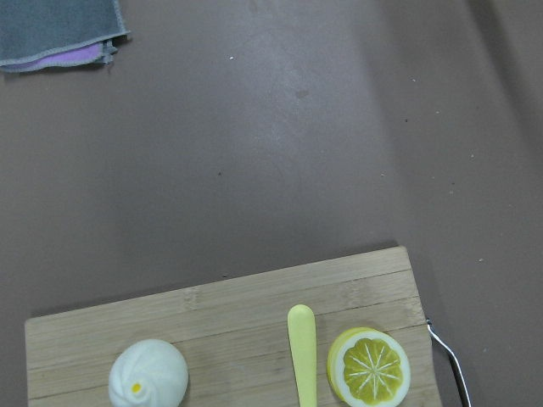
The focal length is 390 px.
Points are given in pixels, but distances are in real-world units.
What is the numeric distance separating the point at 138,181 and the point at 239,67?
152 millimetres

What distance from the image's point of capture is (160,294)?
33.1cm

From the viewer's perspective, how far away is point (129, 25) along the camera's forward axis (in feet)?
1.350

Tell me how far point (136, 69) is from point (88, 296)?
22.7 cm

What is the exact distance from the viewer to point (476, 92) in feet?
1.243

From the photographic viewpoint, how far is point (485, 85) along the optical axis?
1.248ft

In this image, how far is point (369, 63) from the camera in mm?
391

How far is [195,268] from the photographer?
35.2cm

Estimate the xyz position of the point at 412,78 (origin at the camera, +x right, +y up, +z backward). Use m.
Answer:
(0.138, 0.122, -0.385)

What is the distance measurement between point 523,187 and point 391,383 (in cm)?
21.3

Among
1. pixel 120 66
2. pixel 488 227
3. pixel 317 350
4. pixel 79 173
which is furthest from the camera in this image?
pixel 120 66

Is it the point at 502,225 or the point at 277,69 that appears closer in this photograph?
the point at 502,225

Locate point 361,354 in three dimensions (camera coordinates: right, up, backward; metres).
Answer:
(0.068, -0.116, -0.298)

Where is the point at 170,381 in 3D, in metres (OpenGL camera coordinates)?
(-0.075, -0.132, -0.288)

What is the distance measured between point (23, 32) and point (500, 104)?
48.4 cm

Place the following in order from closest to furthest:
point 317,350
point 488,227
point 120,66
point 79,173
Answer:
point 317,350 < point 488,227 < point 79,173 < point 120,66

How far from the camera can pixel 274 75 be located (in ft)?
1.286

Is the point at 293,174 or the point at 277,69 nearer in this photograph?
the point at 293,174

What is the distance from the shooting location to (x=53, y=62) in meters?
0.397

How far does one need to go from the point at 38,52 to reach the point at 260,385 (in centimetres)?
38.7

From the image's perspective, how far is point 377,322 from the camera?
1.042ft

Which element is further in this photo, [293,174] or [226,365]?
[293,174]

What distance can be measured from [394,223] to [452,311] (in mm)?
88
